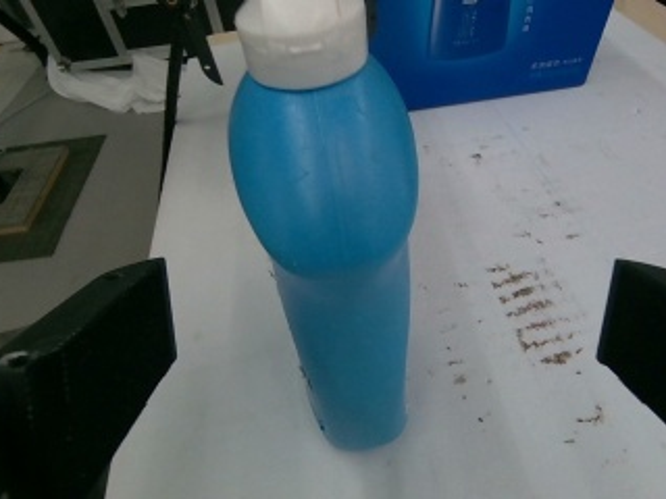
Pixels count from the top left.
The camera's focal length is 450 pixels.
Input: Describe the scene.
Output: A blue plastic bottle with a white cap stands on a white table, between the two black jaws of a gripper. A dark blue box sits behind it, and there are brown marks on the tabletop to the right. A grey floor and some dark equipment can be seen in the background.
Input: Give me the range from the camera to the box @ (483, 40). Report lengths in cm. Roughly is fine. Format: JSON
Output: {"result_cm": 37}
Input: closer one? the spot @ (329, 240) / the point at (223, 443)
Format: JSON
Output: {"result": "spot @ (329, 240)"}
Input: how far is the box @ (483, 40) from the point at (107, 102) in real life
Report lengths in cm. Roughly is fine. Format: JSON
Output: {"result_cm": 177}
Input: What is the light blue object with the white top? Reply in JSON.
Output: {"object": "plastic bottle"}
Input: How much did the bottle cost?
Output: Can't tell from the photo.
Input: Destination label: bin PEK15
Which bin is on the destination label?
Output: The destination label says bin PEK15.
Input: closest to cam between the point at (100, 252) and the point at (257, 63)? Format: JSON
Output: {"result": "point at (257, 63)"}
